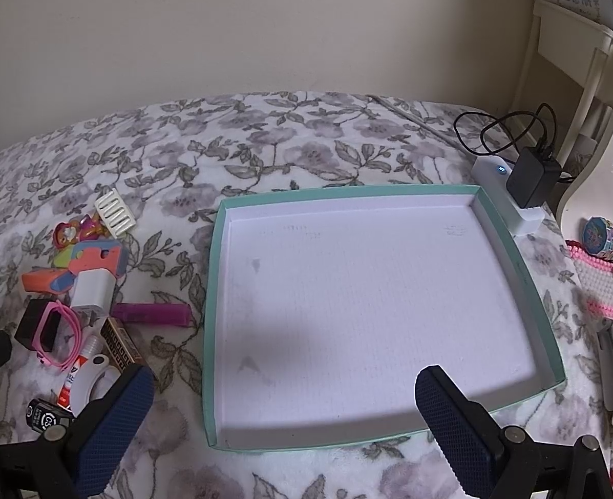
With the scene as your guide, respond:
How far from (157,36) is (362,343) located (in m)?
0.62

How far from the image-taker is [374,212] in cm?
33.3

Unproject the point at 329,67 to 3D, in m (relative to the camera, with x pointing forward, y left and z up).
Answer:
(0.517, -0.048, 0.338)

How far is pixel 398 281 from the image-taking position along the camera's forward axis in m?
0.28

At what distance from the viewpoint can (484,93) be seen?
519mm

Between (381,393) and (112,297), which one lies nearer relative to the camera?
(381,393)

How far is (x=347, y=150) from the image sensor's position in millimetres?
403

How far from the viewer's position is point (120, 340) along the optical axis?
0.23m

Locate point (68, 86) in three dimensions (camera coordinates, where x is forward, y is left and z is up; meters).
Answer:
(0.502, 0.536, 0.396)

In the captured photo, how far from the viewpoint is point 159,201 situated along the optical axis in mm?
360

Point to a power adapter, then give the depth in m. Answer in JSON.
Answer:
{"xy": [532, 182], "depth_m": 0.278}

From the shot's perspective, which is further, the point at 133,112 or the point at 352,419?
the point at 133,112

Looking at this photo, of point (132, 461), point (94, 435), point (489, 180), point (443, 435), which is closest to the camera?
point (94, 435)

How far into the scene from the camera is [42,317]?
0.21 meters

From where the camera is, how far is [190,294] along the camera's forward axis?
27.9cm

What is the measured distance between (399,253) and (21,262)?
0.49m

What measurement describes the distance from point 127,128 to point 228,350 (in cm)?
48.7

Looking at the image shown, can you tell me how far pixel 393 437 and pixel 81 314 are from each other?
31.4 cm
